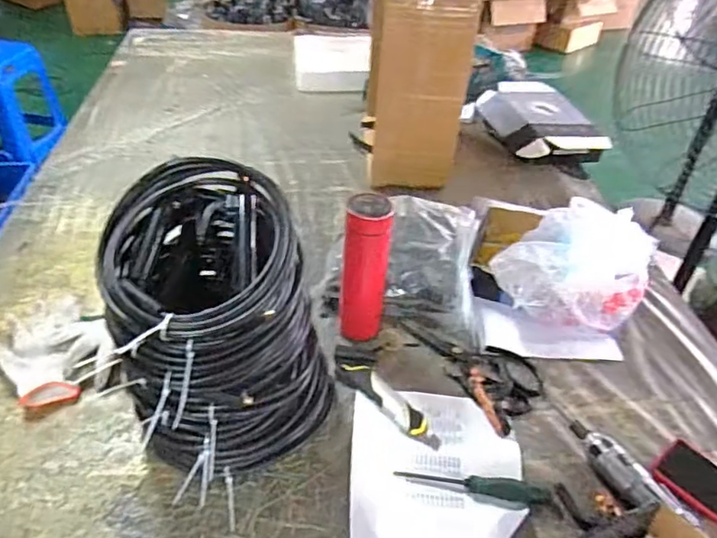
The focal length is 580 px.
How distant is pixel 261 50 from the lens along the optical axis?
1806mm

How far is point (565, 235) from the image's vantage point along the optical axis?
0.928m

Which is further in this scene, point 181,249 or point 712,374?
point 712,374

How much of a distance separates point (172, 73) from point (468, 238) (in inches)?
43.06

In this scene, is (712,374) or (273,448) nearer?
(273,448)

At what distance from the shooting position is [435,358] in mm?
889

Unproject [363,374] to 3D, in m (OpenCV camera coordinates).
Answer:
(0.006, 0.151, 0.839)

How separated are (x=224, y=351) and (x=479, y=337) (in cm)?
44.0

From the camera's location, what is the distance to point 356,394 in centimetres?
82.0

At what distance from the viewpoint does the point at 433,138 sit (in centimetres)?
113.5

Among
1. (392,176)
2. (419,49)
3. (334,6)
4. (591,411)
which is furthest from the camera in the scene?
(334,6)

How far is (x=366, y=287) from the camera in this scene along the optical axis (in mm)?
830

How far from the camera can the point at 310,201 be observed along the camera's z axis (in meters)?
1.195

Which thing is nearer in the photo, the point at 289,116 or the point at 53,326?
the point at 53,326

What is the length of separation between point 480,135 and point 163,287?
99.9cm

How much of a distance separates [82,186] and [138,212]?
629mm

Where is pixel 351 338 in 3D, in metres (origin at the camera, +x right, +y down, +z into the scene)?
(-0.011, 0.106, 0.886)

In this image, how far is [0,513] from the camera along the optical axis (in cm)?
65.4

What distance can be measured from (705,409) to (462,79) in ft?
2.133

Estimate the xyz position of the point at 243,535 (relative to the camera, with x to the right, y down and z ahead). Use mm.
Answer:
(-133, 305, 660)

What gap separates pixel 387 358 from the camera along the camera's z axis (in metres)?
0.876

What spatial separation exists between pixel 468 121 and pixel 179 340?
112.3cm

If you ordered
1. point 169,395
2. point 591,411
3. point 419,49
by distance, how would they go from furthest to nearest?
point 419,49 > point 591,411 > point 169,395
